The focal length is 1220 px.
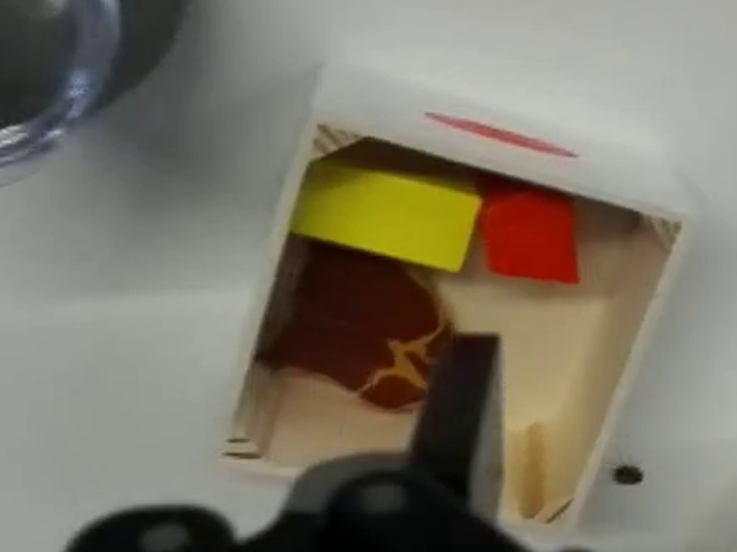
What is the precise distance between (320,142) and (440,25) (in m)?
0.072

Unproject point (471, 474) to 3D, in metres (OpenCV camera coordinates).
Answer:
(0.011, 0.021, 0.128)

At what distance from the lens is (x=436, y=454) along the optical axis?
0.128 m

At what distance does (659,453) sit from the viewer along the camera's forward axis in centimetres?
49.9

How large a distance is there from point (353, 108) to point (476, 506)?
28.7 cm

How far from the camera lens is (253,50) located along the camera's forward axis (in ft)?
1.450

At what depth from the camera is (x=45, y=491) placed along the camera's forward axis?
517 mm

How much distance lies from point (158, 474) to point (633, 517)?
0.638 ft

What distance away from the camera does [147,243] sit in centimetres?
47.3

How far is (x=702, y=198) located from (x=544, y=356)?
0.087 metres

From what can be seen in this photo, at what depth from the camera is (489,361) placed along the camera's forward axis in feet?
0.486

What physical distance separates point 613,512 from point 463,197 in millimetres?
174

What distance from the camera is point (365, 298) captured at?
46.2cm

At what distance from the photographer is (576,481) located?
0.444m

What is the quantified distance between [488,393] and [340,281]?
320 millimetres

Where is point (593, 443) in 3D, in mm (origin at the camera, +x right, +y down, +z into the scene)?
(82, 61, 439)

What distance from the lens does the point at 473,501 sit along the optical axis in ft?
0.419

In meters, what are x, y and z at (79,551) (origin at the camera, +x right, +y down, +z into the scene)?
(-0.025, 0.024, 0.115)
